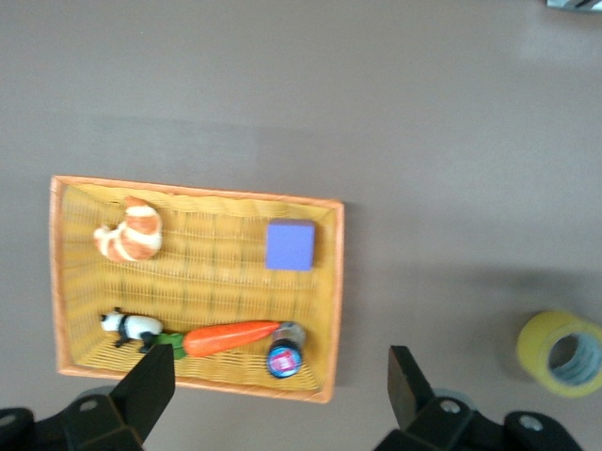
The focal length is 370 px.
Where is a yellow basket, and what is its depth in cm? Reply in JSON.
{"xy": [208, 277], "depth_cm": 55.3}
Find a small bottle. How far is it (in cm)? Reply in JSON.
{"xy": [285, 359], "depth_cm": 47.2}
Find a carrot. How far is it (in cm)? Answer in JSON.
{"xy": [208, 340], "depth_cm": 53.1}
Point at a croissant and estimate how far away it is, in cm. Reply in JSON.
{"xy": [134, 241], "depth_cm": 49.9}
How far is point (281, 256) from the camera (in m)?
0.478
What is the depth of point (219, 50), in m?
0.515
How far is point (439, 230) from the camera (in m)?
0.535
